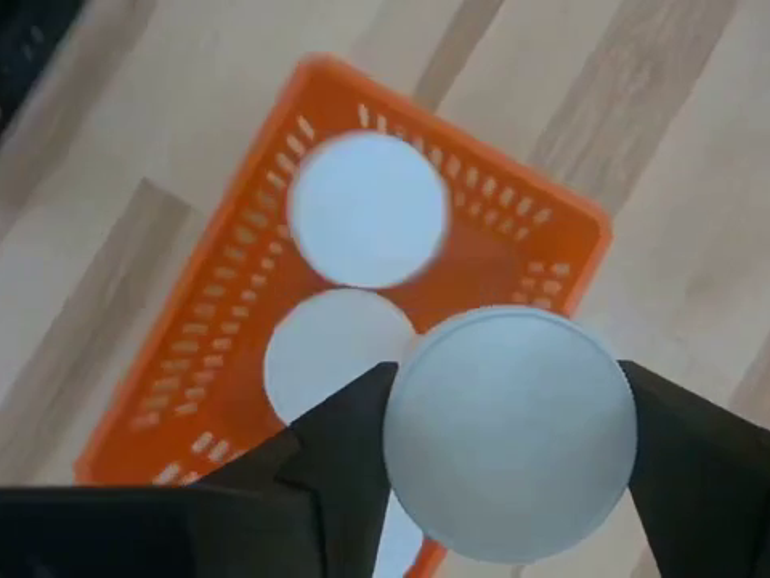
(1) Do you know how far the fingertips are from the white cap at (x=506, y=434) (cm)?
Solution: 1.9
